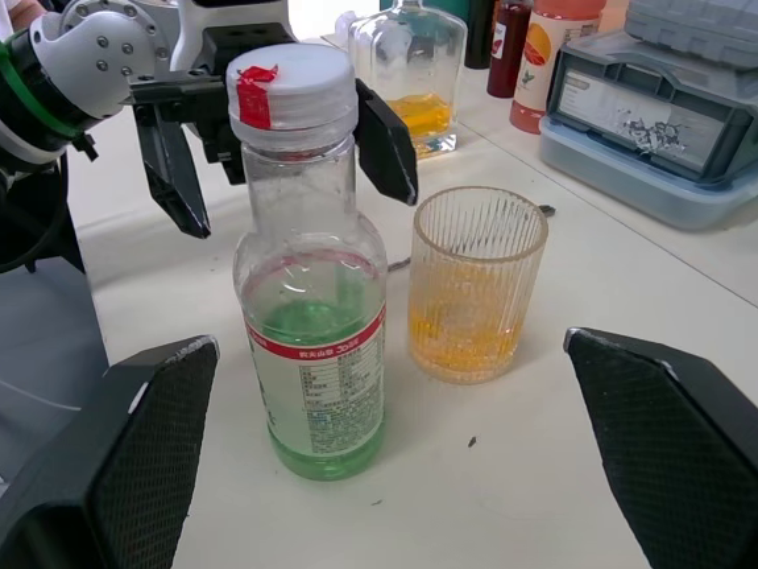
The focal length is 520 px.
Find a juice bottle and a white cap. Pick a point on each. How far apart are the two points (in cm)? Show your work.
Juice bottle: at (559, 20), depth ≈ 46.1 cm
White cap: at (305, 108), depth ≈ 14.6 cm
Offset in the image plane ≈ 29.0 cm
Depth offset = 46.1 - 14.6 = 31.5 cm
Total distance = √(offset in the image plane² + depth offset²) = √(29.0² + 31.5²) = 42.8 cm
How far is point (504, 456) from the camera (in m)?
0.275
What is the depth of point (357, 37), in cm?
43.4
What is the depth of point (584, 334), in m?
0.096
